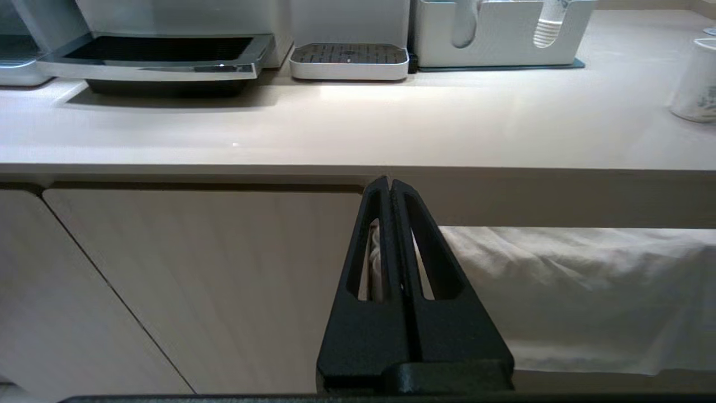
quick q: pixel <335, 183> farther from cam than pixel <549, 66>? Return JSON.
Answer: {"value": false}
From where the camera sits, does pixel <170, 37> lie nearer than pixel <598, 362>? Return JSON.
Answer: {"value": true}
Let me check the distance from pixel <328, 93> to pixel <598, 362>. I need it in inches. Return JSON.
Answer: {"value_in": 30.1}
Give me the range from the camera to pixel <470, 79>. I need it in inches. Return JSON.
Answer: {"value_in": 23.2}
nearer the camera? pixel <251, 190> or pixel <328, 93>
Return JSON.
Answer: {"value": "pixel <251, 190>"}
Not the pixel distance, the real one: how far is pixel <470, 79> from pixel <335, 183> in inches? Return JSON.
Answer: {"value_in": 12.5}
